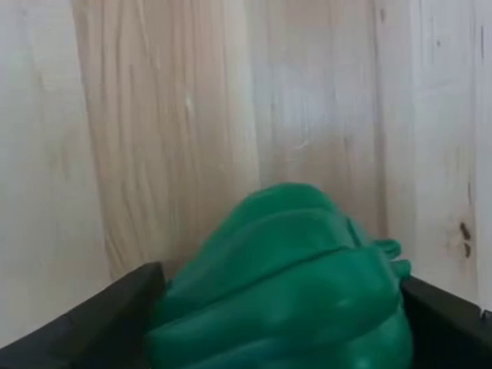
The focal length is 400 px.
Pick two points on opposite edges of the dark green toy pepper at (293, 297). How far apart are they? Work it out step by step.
Physical size ~ 4.8 cm
Edges: (163, 297), (401, 297)
Size in pixels = 401 - 163 = 238 px
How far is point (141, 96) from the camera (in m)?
0.10
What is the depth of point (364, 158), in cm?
10.6
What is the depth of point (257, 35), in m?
0.10
